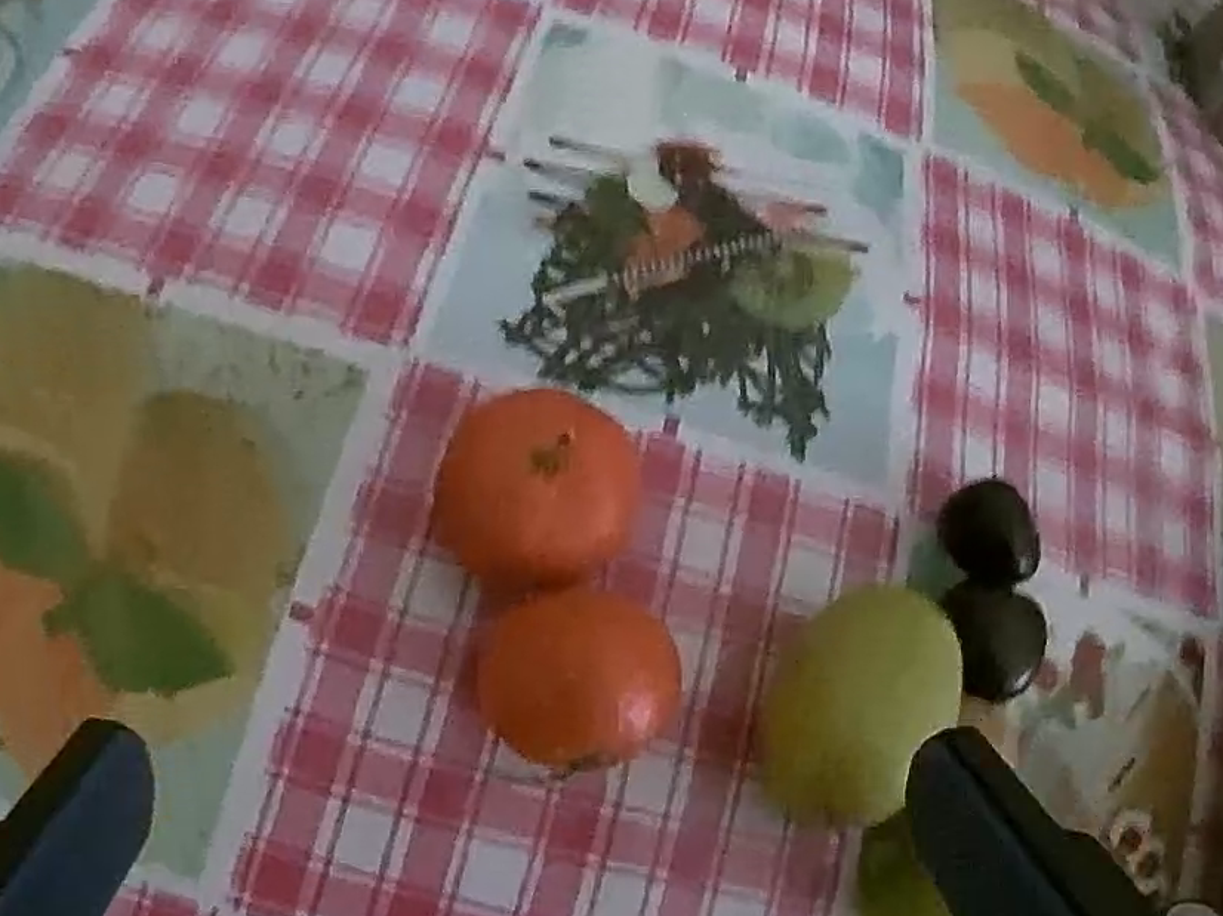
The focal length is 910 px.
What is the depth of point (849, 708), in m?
0.158
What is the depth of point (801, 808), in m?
0.162
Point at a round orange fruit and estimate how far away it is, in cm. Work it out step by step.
Pixel: (576, 677)
Opposite edges: (475, 698), (679, 659)
Span in pixels = sqrt((679 - 475)^2 + (698 - 659)^2) = 208 px
True span ≈ 3.7 cm
Distance = focal length * true span / span in pixels = 910 * 3.7 / 208 = 16.2 cm
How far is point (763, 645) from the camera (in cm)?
19.4
